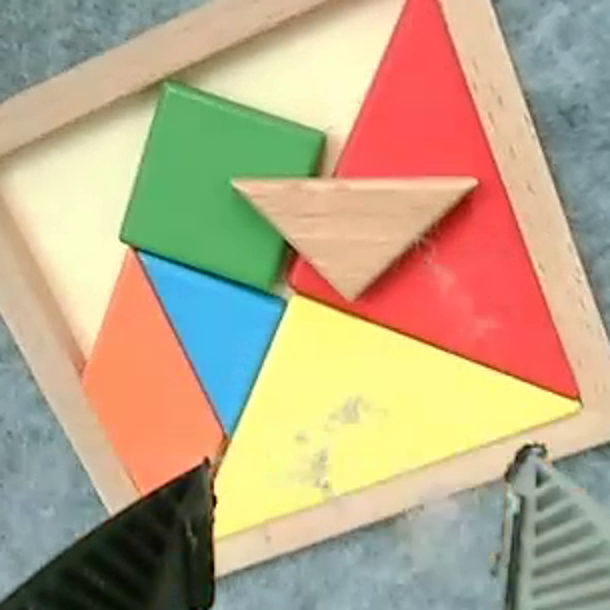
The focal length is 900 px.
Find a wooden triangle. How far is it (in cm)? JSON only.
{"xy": [355, 227], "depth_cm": 18.0}
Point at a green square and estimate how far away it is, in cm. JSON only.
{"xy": [221, 181], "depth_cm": 18.8}
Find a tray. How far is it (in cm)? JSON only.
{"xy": [515, 161], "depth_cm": 18.2}
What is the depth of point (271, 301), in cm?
19.6
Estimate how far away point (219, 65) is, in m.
0.19
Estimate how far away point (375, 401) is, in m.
0.20
